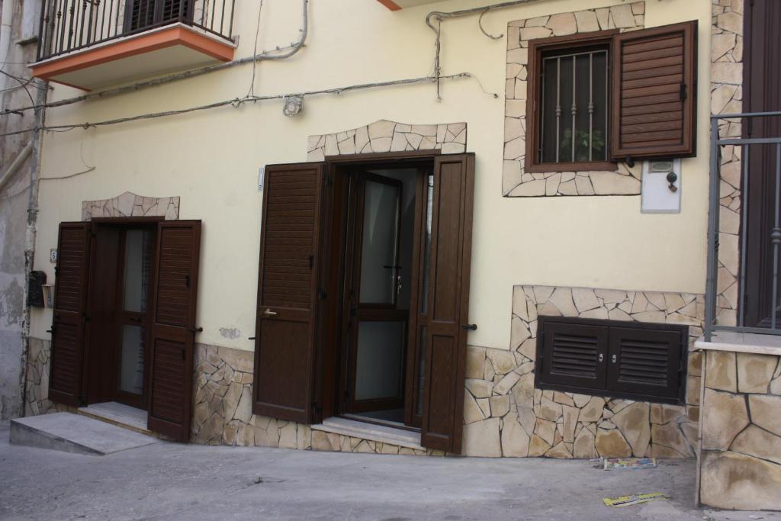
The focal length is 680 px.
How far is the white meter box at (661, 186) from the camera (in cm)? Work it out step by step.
Edges: (661, 161), (661, 213)
Real size ≈ 36.6 cm
Apparent size = 213 - 161 = 52 px
Depth = focal length · real size / apparent size = 680 · 36.6 / 52 = 478.6 cm
